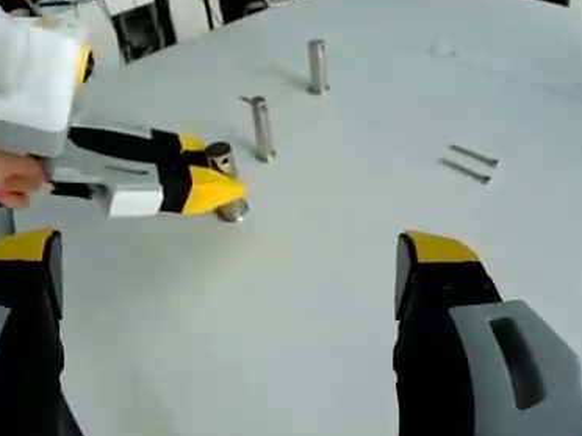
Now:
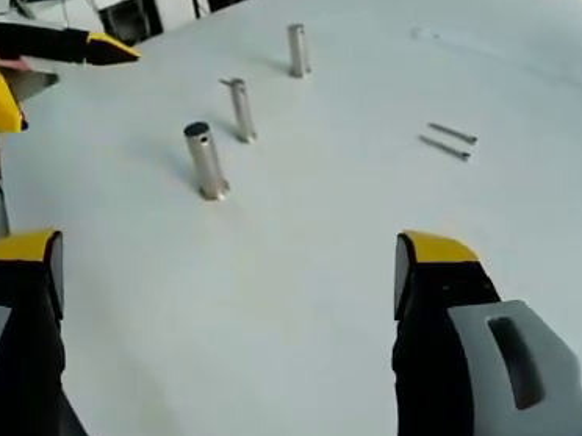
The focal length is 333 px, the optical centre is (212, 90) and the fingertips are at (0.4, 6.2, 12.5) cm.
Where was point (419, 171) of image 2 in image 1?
[438, 194]
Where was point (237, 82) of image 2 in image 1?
[258, 99]
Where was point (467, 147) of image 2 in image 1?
[487, 170]
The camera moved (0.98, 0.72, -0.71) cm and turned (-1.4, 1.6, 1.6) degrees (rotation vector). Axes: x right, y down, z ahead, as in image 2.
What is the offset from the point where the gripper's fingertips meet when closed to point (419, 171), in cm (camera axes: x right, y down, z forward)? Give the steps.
In image 1: (438, 194)
Lens distortion: too large to triangulate
Depth ≈ 22.5 cm
Right of the camera ≈ 16.7 cm
Down from the camera ≈ 6.6 cm
Offset = (right, down, depth) − fingertips = (16.7, 6.6, 22.5) − (0.4, 6.2, 12.5) = (16.3, 0.4, 10.0) cm
Would closing now pinch that exact spot? no
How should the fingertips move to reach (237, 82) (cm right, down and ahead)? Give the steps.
In image 1: (258, 99)
Lens distortion: small
With the camera's turn undone = (258, 99) rotated by (1.4, -1.6, -1.6) degrees = (249, 90)
Shift in x = 249 − 237 = 12 px
Pixels from centre = 249 − 212 = 37 px
Depth = (focal length × move right − pixels from centre × move ahead) / shift = (333 × 0.98 − 37 × (-0.71)) / 12 = (326.34 − (-26.27)) / 12 = 352.61 / 12 = 29.4 cm
Right of the camera = (x − centre x) × depth / focal length = (237 − 212) × 29.4 / 333 = 2.2 cm
Down from the camera = (y − centre y) × depth / focal length = (82 − 90) × 29.4 / 333 = -0.7 cm
Offset = (right, down, depth) − fingertips = (2.2, -0.7, 29.4) − (0.4, 6.2, 12.5) = (1.8, -6.9, 16.9) cm
Would closing now pinch that exact spot? no
